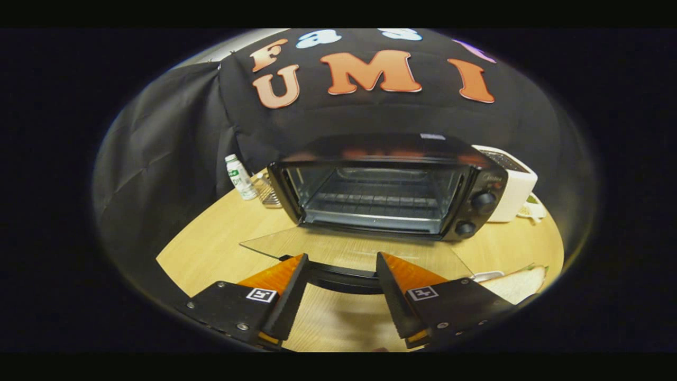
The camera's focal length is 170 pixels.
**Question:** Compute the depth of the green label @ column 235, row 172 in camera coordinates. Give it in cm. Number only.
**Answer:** 46.6

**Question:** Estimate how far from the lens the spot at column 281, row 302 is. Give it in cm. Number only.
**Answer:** 7.3

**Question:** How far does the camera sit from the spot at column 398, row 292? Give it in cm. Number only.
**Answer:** 8.3

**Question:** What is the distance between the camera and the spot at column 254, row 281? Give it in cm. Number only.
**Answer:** 9.1

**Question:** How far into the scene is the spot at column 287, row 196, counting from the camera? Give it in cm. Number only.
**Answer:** 31.4

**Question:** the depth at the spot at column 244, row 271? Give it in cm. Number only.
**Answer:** 30.1

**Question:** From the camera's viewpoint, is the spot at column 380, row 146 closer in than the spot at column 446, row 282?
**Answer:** no

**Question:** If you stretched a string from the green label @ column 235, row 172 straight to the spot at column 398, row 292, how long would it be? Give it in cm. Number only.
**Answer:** 55.5

